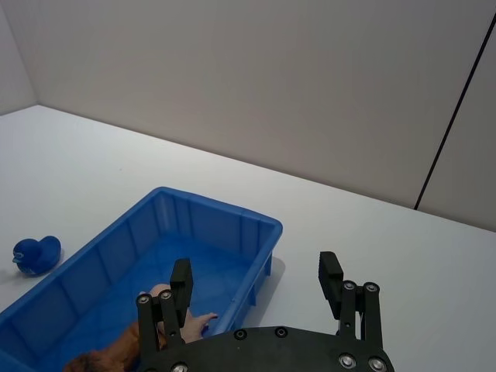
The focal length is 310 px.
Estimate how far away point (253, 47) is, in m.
0.483
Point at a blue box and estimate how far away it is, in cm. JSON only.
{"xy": [81, 306], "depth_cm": 31.6}
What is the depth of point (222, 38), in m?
0.500
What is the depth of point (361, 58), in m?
0.419
